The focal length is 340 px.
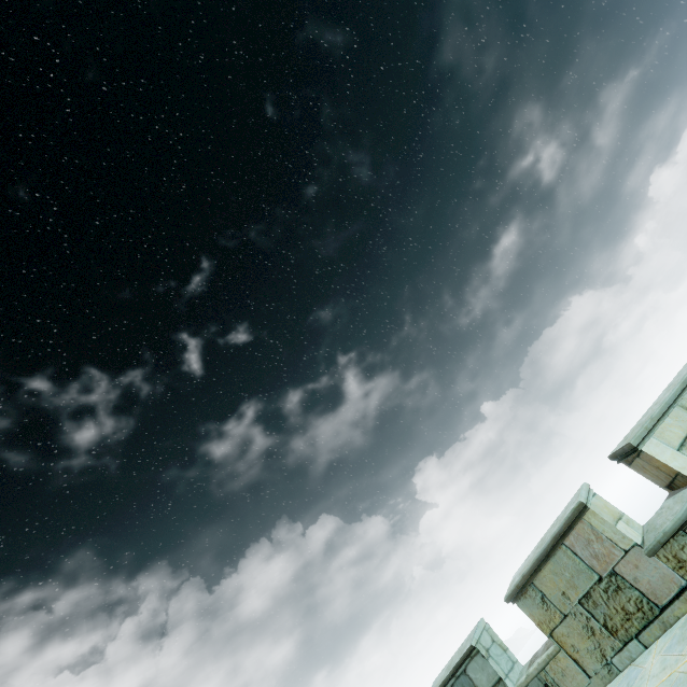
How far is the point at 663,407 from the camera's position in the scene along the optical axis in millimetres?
5248

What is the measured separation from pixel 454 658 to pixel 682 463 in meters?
5.67

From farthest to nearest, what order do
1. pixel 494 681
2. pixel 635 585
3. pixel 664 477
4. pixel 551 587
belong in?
pixel 494 681 > pixel 551 587 > pixel 664 477 > pixel 635 585

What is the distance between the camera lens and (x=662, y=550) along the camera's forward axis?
439cm

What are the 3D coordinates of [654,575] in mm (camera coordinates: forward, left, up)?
(4447, -4020, -3001)

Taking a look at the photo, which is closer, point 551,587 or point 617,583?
point 617,583

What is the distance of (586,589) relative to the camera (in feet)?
16.4

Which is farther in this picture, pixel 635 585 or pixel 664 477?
pixel 664 477

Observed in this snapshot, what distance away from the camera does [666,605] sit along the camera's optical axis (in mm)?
4365

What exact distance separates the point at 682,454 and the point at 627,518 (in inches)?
46.4

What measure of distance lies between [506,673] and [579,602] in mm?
2284

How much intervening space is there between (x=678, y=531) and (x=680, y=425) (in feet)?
5.21

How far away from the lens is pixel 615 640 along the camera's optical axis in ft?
15.6

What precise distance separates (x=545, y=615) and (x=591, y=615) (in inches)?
27.9

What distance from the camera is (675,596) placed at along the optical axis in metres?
4.29

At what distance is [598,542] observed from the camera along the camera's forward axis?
4.89 m

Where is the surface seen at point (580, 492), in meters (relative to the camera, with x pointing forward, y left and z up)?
(5.22, -3.61, -2.26)

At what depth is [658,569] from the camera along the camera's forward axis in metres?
4.42

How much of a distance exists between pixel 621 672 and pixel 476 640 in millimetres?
2357

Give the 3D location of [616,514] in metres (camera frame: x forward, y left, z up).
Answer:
(5.03, -4.00, -2.50)

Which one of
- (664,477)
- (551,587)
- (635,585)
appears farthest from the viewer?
(551,587)

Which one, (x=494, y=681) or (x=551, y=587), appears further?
(x=494, y=681)

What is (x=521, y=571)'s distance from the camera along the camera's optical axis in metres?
5.83
